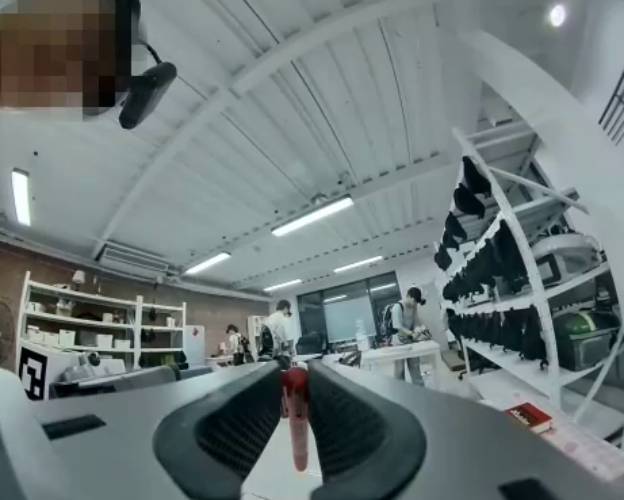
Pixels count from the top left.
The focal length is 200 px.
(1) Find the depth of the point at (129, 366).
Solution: 2.643 m
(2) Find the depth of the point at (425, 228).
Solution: 4.233 m
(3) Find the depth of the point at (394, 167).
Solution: 2.614 m
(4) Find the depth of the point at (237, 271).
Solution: 5.068 m
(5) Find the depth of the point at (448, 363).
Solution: 3.106 m
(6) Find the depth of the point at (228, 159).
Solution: 2.072 m
